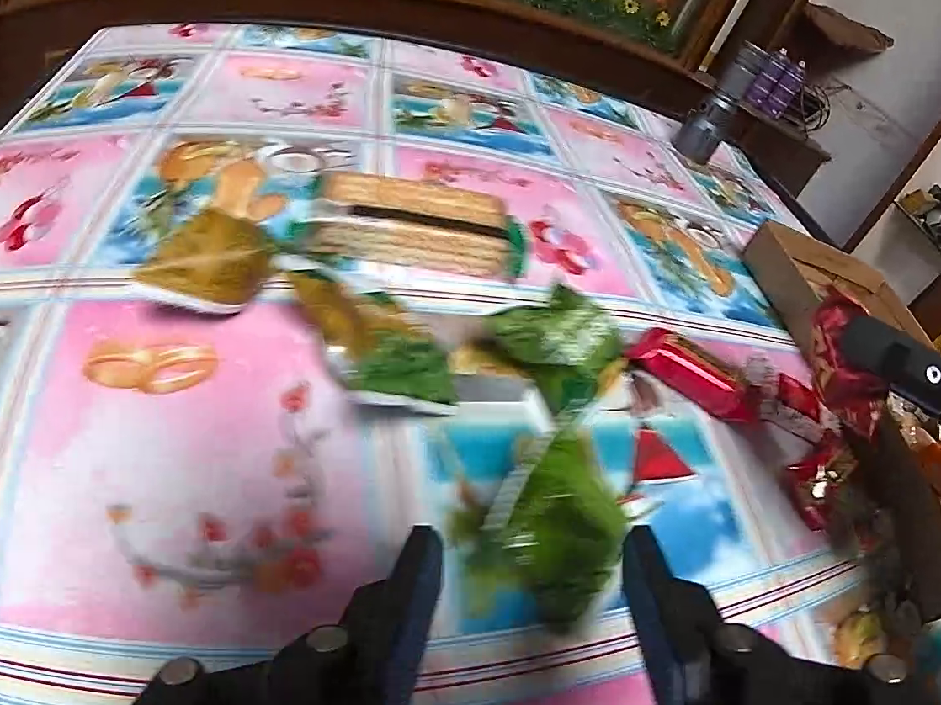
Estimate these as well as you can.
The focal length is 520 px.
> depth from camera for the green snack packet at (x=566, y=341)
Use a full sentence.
The distance between the lens and the green snack packet at (x=566, y=341) is 18.4 centimetres.
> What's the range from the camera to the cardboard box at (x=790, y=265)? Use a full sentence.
Relative to the camera, the cardboard box at (x=790, y=265) sits at a depth of 31.9 centimetres.
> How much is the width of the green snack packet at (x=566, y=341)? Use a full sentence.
The true width of the green snack packet at (x=566, y=341) is 3.8 centimetres.
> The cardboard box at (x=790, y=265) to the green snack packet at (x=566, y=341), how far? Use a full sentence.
The distance from the cardboard box at (x=790, y=265) to the green snack packet at (x=566, y=341) is 22.6 centimetres.
